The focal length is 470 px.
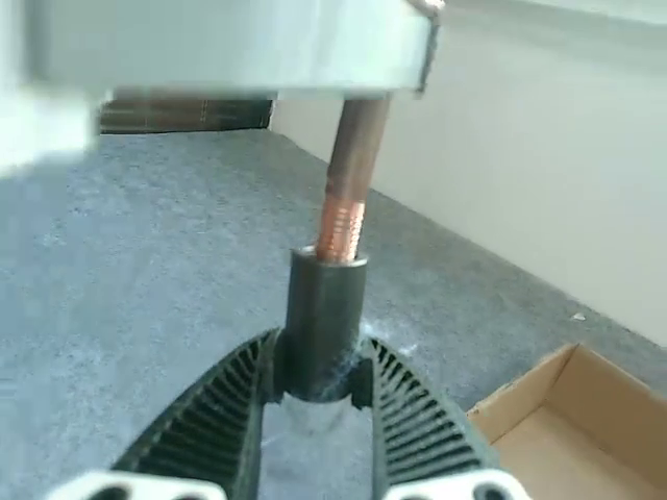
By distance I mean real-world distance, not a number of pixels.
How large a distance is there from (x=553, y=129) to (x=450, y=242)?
6.06 inches

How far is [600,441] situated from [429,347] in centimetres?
12.0

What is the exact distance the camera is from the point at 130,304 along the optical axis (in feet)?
1.08

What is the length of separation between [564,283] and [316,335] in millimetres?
414

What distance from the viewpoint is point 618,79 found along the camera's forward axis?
0.39 metres

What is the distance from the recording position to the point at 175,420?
8.6 cm

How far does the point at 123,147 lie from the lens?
1.978 feet

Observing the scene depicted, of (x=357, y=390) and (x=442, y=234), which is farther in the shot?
(x=442, y=234)

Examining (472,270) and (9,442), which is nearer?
(9,442)

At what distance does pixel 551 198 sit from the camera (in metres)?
0.45

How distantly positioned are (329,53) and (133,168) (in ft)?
1.78

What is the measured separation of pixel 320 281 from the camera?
0.10 metres

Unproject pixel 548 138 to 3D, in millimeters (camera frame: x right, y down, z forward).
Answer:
(189, -105, 440)

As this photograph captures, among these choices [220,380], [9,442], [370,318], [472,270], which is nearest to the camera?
[220,380]

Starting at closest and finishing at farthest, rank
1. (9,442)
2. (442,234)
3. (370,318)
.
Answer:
(9,442) → (370,318) → (442,234)

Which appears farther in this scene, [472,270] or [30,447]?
[472,270]

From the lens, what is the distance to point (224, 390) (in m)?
0.10

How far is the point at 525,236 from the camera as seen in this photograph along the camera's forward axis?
0.48 meters

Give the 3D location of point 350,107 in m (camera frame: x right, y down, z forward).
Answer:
(0.001, -0.030, 0.100)

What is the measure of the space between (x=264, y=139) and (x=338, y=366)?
0.69m

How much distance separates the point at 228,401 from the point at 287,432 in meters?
0.18

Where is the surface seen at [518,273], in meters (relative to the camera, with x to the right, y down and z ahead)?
(0.177, 0.024, 0.482)

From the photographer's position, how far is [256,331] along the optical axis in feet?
1.07
